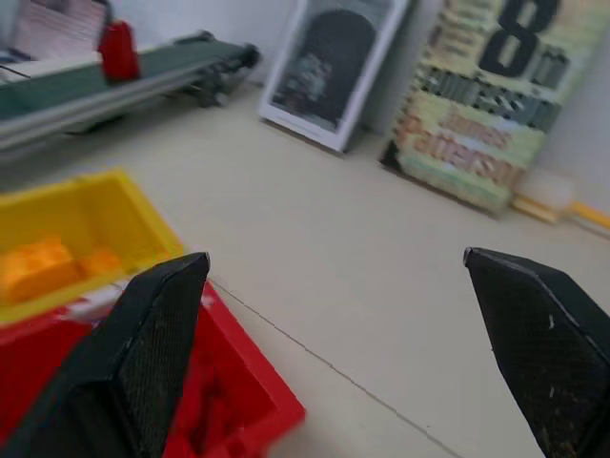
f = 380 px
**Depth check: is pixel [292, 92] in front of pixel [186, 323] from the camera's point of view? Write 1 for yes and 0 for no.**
0

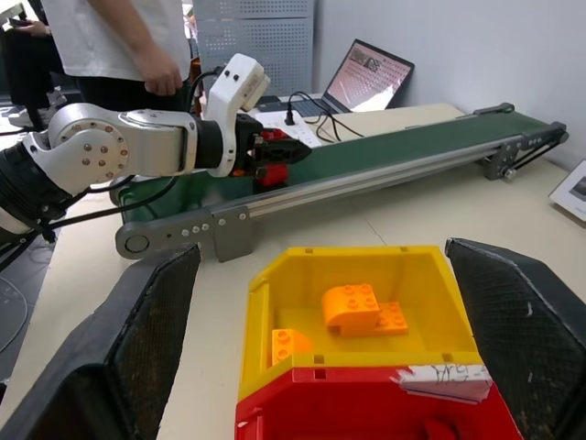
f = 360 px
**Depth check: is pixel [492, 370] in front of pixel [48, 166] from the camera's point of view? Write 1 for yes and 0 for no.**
1

